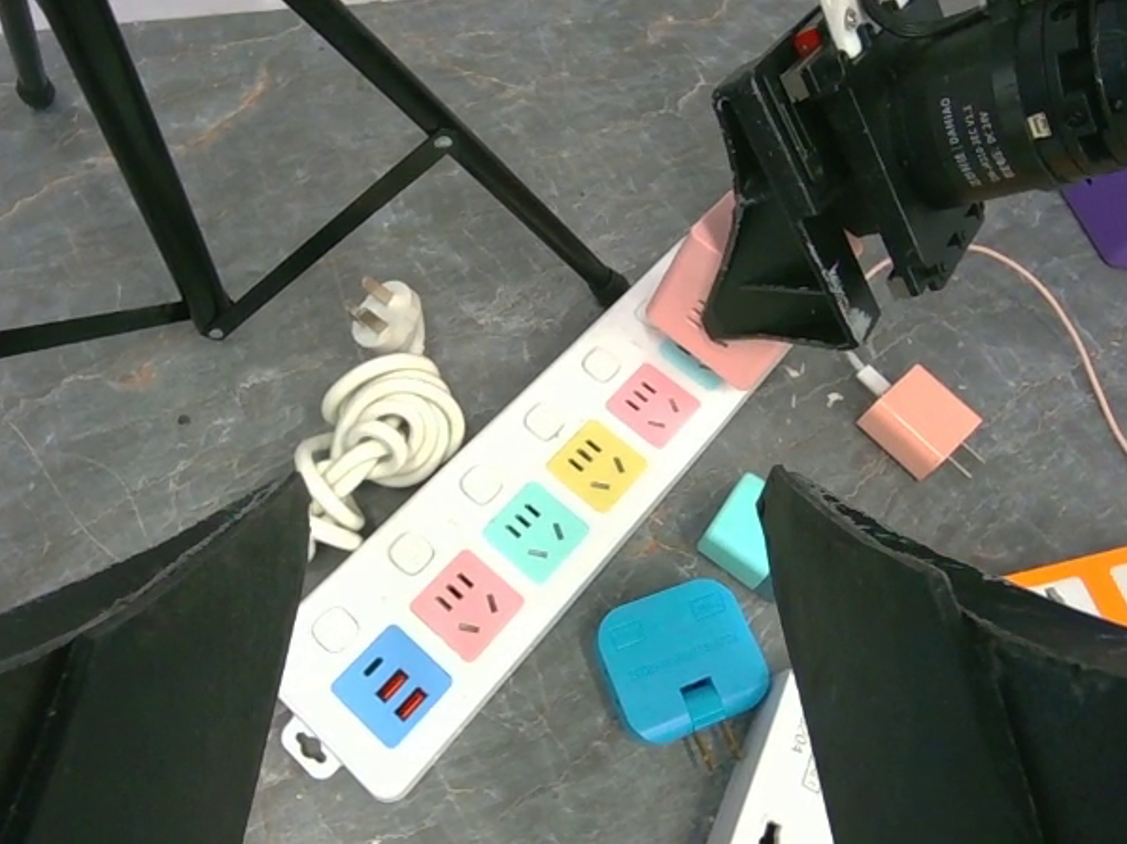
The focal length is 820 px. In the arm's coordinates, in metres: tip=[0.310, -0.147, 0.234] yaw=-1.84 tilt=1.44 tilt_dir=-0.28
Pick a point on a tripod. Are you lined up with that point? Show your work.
Tripod: pixel (84, 31)
Spot straight below the gripper: (496, 722)
Gap right in the image: about -0.138 m
Gap up in the image: about 0.163 m
Image right, in the arm's axes = (cos(yaw), sin(yaw)) = (cos(-1.84), sin(-1.84)) = (-0.266, -0.964)
Image up, in the arm's axes = (-sin(yaw), cos(yaw)) = (0.964, -0.266)
Move = gap right * image right + gap up * image up = -0.138 * (-0.266, -0.964) + 0.163 * (0.964, -0.266) = (0.194, 0.090) m
New position = tip + move = (0.310, -0.147) + (0.194, 0.090) = (0.504, -0.057) m
Length of the move = sqrt(0.194^2 + 0.090^2) = 0.214 m
Lined up (within 0.02 m)? 0.214 >= 0.02, so no
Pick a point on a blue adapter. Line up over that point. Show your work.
Blue adapter: pixel (678, 646)
Spot straight below the gripper: (496, 722)
Gap right in the image: about 0.074 m
Gap up in the image: about 0.028 m
Image right, in the arm's axes = (cos(yaw), sin(yaw)) = (cos(-1.84), sin(-1.84)) = (-0.266, -0.964)
Image up, in the arm's axes = (-sin(yaw), cos(yaw)) = (0.964, -0.266)
Move = gap right * image right + gap up * image up = 0.074 * (-0.266, -0.964) + 0.028 * (0.964, -0.266) = (0.007, -0.079) m
New position = tip + move = (0.310, -0.147) + (0.007, -0.079) = (0.317, -0.226) m
Length of the move = sqrt(0.007^2 + (-0.079)^2) = 0.079 m
Lined up before the move (within 0.02 m)? 0.079 >= 0.02, so no
